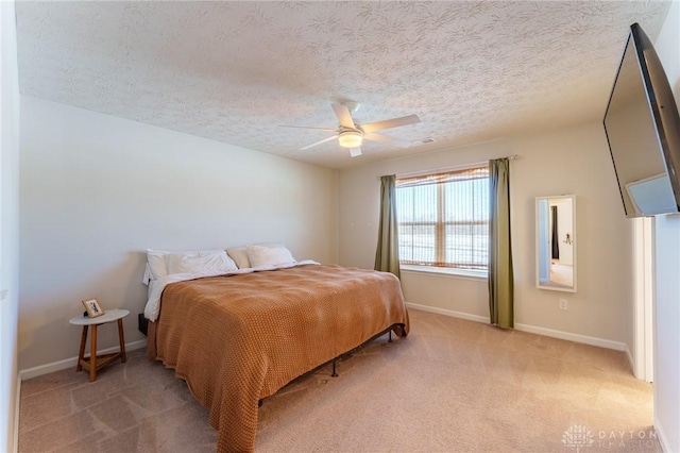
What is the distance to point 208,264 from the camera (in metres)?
3.21

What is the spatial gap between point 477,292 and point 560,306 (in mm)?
901

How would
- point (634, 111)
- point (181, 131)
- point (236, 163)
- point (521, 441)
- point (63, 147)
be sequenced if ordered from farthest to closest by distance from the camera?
point (236, 163) → point (181, 131) → point (63, 147) → point (521, 441) → point (634, 111)

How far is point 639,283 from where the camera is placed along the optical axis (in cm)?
246

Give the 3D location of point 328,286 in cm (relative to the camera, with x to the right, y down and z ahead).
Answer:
(-10, 54, 252)

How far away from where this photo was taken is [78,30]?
1674 millimetres

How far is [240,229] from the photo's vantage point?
4.05 metres

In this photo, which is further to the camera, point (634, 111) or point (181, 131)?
point (181, 131)

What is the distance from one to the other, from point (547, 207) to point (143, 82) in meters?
4.29

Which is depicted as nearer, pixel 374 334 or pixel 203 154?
pixel 374 334

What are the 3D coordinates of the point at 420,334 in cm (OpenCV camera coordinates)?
(97, 131, 340)

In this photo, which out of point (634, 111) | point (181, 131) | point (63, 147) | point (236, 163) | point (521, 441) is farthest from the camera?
point (236, 163)

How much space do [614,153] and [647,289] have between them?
143 centimetres

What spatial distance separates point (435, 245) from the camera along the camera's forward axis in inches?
173

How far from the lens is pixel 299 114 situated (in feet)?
9.33

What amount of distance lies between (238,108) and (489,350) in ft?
11.7

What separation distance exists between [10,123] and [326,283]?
2.29m

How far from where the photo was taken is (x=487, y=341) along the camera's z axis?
315 cm

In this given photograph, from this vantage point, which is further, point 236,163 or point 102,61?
point 236,163

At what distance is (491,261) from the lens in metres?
3.68

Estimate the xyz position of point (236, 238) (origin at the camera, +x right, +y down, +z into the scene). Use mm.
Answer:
(-1482, 175, 4000)

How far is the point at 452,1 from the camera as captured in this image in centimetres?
145

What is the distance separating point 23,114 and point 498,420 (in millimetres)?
4511
